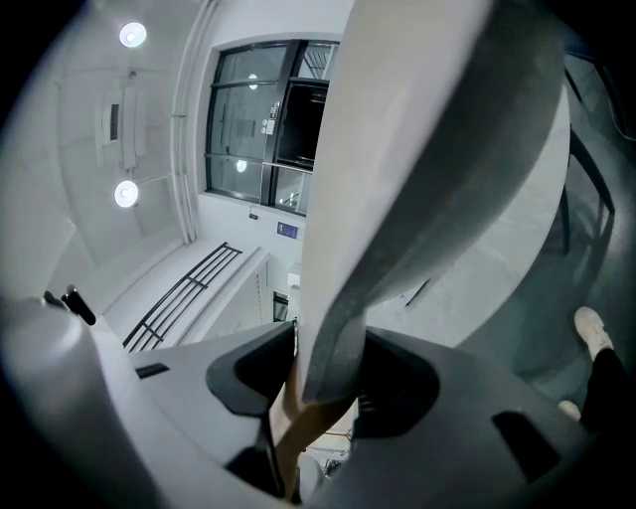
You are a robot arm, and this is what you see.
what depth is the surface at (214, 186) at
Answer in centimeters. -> Looks like 328.8 cm.
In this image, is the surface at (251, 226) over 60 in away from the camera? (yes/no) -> yes
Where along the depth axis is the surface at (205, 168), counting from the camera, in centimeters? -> It's 295.7 cm away.
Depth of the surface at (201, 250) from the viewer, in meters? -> About 3.253 m.
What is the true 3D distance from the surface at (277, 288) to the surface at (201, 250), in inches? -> It's about 91.0 in.
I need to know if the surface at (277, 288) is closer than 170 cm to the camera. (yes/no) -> no
